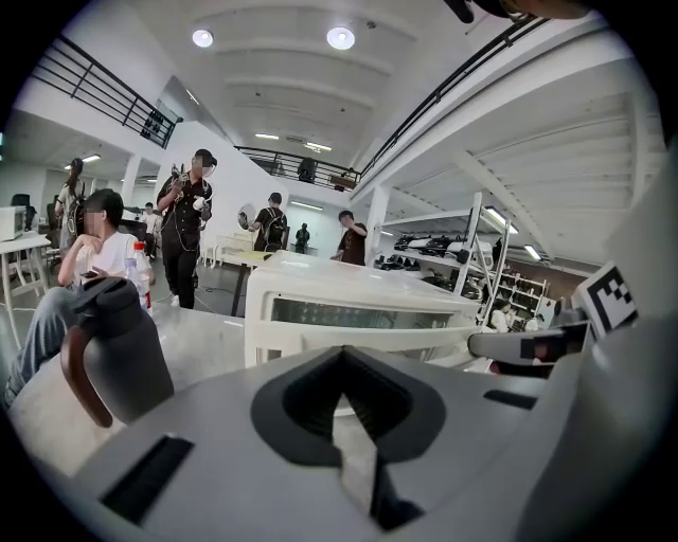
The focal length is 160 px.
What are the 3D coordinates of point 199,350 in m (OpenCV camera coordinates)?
(-0.341, 0.205, 0.290)

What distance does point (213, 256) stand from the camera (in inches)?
117.24

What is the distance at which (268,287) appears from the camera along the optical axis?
15.2 centimetres

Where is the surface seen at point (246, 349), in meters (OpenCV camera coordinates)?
(-0.106, 0.095, 0.157)

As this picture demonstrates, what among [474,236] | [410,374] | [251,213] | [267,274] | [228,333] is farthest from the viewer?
[251,213]

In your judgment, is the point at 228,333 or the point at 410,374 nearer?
the point at 410,374

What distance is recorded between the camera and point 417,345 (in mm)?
158

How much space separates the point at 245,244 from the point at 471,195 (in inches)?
182.64

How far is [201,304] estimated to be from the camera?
162.4 centimetres

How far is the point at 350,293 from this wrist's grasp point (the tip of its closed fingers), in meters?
0.073

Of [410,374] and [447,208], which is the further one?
[447,208]

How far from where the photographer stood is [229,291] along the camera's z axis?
2215 mm

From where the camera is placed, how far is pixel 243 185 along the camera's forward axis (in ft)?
9.608

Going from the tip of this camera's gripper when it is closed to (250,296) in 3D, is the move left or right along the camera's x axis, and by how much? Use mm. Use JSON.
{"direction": "left", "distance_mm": 97}

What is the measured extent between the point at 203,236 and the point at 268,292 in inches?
154.77

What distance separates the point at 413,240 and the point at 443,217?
1.654 ft

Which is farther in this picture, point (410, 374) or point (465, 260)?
point (465, 260)

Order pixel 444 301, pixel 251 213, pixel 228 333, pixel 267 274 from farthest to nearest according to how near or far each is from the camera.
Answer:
pixel 251 213
pixel 228 333
pixel 444 301
pixel 267 274

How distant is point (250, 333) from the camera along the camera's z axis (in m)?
0.152

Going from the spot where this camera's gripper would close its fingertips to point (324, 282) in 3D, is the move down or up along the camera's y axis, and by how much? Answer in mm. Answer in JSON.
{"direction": "up", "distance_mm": 38}

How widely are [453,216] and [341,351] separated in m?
1.545

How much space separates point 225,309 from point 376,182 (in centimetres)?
329.9

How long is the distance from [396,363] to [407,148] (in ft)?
8.492

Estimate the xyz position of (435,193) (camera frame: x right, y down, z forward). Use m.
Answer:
(1.998, -1.538, 2.767)

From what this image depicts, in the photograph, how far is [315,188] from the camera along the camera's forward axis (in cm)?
465.8

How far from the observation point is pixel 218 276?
8.697 ft

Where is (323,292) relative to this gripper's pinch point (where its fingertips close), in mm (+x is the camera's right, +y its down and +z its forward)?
(-24, -27, 60)
